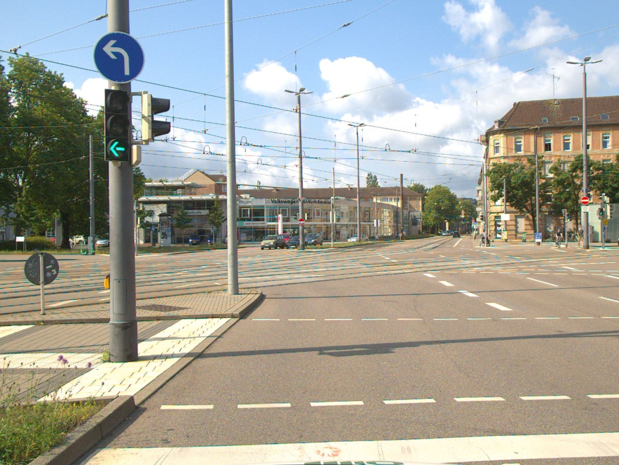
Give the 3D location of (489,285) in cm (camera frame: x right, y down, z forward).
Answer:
(562, 157, 1939)

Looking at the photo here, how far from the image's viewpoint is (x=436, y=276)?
22.3 m

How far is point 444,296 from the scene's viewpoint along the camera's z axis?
53.7 ft

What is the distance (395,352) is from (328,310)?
15.6 feet

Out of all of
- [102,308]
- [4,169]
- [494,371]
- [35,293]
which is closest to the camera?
[494,371]

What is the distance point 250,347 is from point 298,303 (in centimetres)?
569

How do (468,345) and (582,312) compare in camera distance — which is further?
(582,312)

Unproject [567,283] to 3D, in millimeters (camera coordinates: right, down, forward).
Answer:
(8329, 1568, 20005)

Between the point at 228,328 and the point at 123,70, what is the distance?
443 cm

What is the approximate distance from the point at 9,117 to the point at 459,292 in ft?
182

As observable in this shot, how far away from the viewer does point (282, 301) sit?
14.7 m

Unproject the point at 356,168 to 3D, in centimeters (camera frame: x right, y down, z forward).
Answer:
(593, -761, 7841)

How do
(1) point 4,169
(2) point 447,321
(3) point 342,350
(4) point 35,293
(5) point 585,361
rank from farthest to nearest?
(1) point 4,169 → (4) point 35,293 → (2) point 447,321 → (3) point 342,350 → (5) point 585,361

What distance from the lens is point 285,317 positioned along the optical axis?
12.1 m

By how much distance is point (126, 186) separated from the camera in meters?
78.0

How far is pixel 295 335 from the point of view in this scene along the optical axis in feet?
32.4

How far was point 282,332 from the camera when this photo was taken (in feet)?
33.2

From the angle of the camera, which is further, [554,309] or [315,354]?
[554,309]

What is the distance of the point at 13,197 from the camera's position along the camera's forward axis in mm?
64376

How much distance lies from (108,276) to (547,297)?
651 inches

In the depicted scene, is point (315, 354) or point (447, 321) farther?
point (447, 321)

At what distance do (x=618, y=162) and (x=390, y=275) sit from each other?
67434 millimetres

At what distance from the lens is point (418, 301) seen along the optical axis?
15.1 metres
